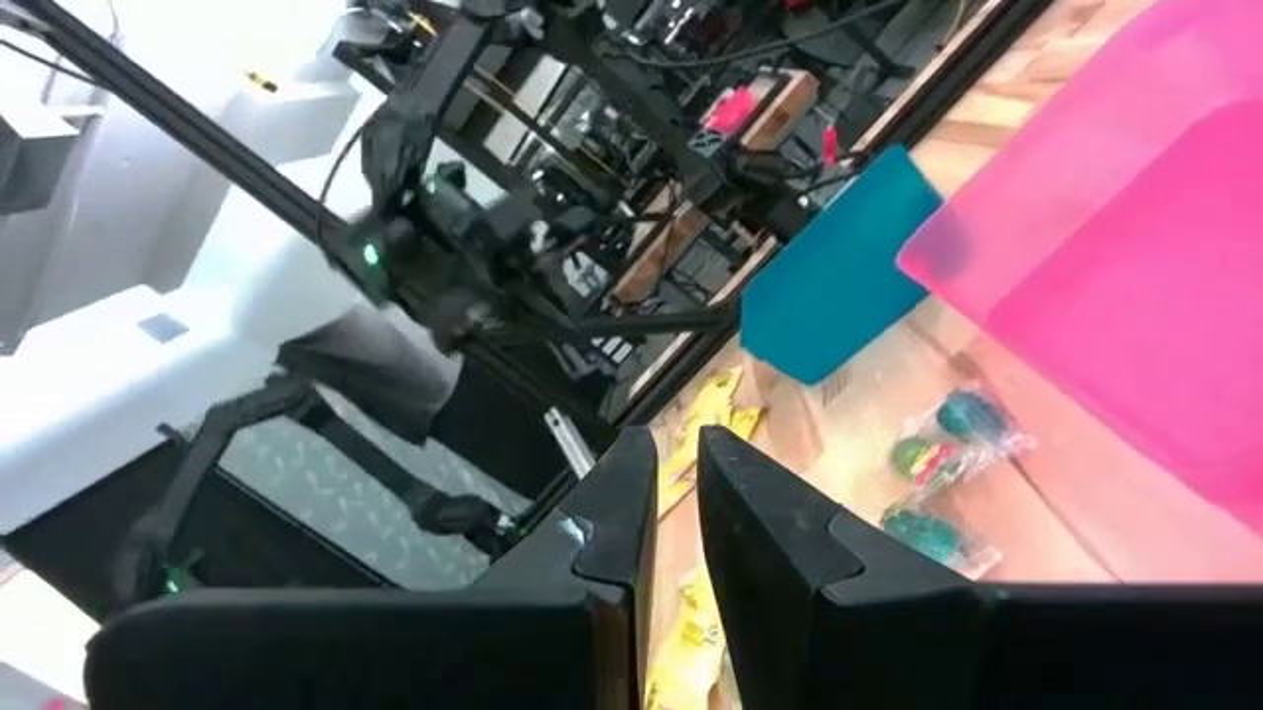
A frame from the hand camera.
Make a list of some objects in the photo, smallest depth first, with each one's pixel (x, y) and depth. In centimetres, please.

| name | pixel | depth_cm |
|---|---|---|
| clear plastic candy bag | [969, 430] | 34.2 |
| pink plastic bin | [1114, 243] | 34.3 |
| yellow wrapper | [687, 665] | 39.1 |
| teal plastic bin | [837, 284] | 47.2 |
| yellow wrapper | [711, 407] | 66.7 |

